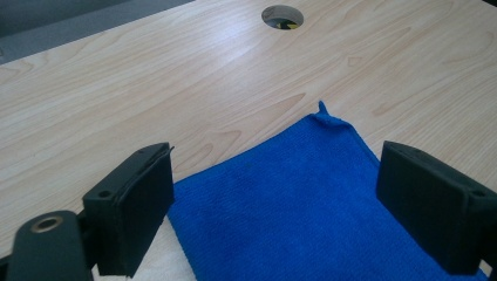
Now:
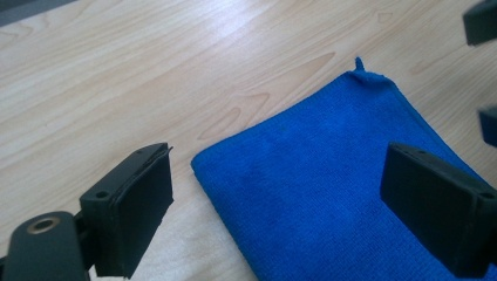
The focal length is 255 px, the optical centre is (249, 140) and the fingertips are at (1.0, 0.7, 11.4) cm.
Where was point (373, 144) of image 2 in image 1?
[331, 182]
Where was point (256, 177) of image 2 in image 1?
[218, 211]
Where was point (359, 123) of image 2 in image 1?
[320, 161]
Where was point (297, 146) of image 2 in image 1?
[260, 182]
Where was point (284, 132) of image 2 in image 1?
[248, 169]
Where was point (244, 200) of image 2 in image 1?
[203, 233]
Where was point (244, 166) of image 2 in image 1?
[207, 201]
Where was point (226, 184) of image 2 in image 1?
[189, 217]
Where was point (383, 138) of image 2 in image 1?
[341, 177]
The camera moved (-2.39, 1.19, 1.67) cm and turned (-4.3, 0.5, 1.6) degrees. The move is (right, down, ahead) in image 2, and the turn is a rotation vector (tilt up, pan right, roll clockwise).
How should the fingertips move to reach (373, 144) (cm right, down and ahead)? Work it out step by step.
In image 1: (331, 182)
Lens distortion: small
Without the rotation = (331, 182) rotated by (4.3, -0.5, -1.6) degrees = (329, 160)
Disparity in x = 329 − 373 = -44 px
Pixels from centre = 329 − 249 = 80 px
Depth = (focal length × move right − pixels from centre × move ahead) ÷ disparity = (255 × (-2.39) − 80 × 1.67) ÷ (-44) = (-609.45 − 133.6) ÷ (-44) = -743.05 ÷ (-44) = 16.9 cm
Right of the camera = (x − centre x) × depth ÷ focal length = (373 − 249) × 16.9 ÷ 255 = 8.2 cm
Down from the camera = (y − centre y) × depth ÷ focal length = (144 − 140) × 16.9 ÷ 255 = 0.3 cm
From the fingertips = (right, down, depth) − fingertips = (8.2, 0.3, 16.9) − (1.0, 0.7, 11.4) = (7.2, -0.4, 5.5) cm
Between the fingers? no
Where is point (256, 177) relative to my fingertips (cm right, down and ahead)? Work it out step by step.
In image 1: (218, 211)
Lens distortion: small
Without the rotation = (218, 211) rotated by (4.3, -0.5, -1.6) degrees = (218, 192)
Disparity in x = 218 − 256 = -38 px
Pixels from centre = 218 − 249 = -31 px
Depth = (focal length × move right − pixels from centre × move ahead) ÷ disparity = (255 × (-2.39) − (-31) × 1.67) ÷ (-38) = (-609.45 − (-51.77)) ÷ (-38) = -557.68 ÷ (-38) = 14.7 cm
Right of the camera = (x − centre x) × depth ÷ focal length = (256 − 249) × 14.7 ÷ 255 = 0.4 cm
Down from the camera = (y − centre y) × depth ÷ focal length = (177 − 140) × 14.7 ÷ 255 = 2.1 cm
From the fingertips = (right, down, depth) − fingertips = (0.4, 2.1, 14.7) − (1.0, 0.7, 11.4) = (-0.6, 1.4, 3.3) cm
Between the fingers? no
